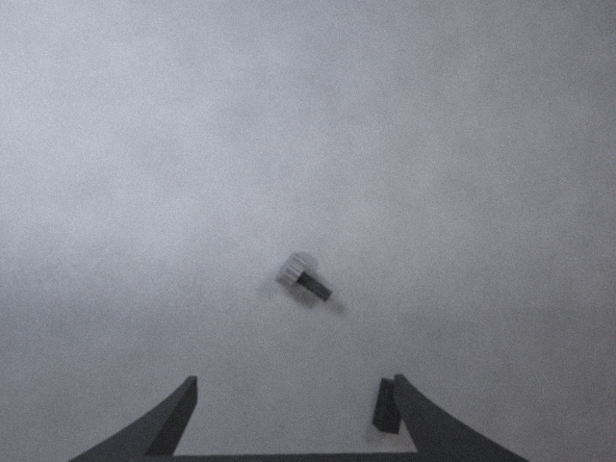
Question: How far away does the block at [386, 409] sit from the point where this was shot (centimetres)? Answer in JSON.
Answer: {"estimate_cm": 42.9}

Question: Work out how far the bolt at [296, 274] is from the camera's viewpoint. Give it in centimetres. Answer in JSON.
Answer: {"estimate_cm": 40.3}

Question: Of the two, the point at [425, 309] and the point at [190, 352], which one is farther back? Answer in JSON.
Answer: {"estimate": "point at [425, 309]"}

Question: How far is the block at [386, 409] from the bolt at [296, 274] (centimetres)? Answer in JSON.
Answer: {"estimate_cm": 18.7}

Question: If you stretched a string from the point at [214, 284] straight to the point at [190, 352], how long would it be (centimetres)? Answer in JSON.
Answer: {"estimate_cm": 7.6}

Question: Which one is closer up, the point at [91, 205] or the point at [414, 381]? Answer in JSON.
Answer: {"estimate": "point at [91, 205]"}

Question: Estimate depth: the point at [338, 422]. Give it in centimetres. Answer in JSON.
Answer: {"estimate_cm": 43.9}

